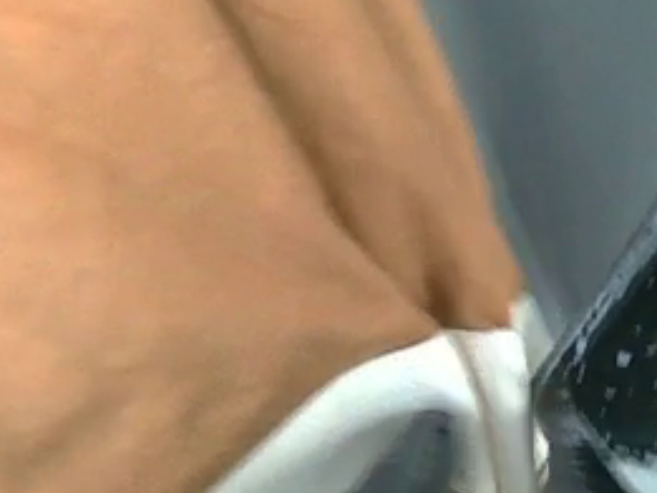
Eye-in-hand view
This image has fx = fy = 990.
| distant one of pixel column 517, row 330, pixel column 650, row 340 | Pixel column 517, row 330. |
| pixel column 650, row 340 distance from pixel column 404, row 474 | 3.6 cm. |
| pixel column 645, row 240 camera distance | 11.3 cm. |
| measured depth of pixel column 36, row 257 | 13.3 cm. |
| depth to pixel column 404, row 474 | 11.3 cm. |
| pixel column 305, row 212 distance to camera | 13.8 cm. |
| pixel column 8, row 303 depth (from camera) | 13.2 cm. |
